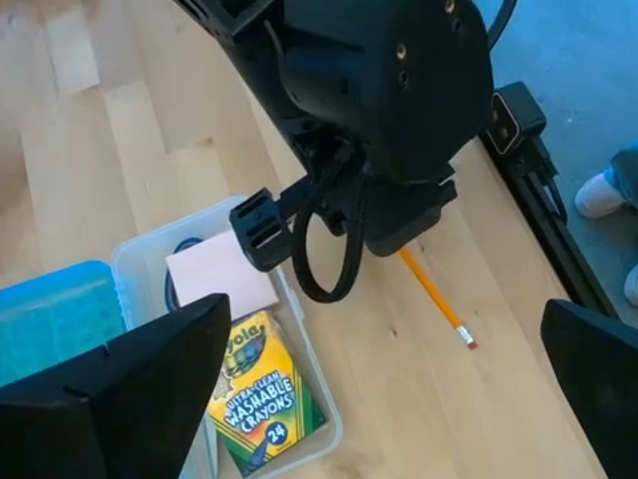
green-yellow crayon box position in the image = (258, 393)
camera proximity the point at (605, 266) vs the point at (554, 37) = The point at (605, 266).
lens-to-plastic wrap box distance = Not visible.
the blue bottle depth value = Blue bottle not visible.
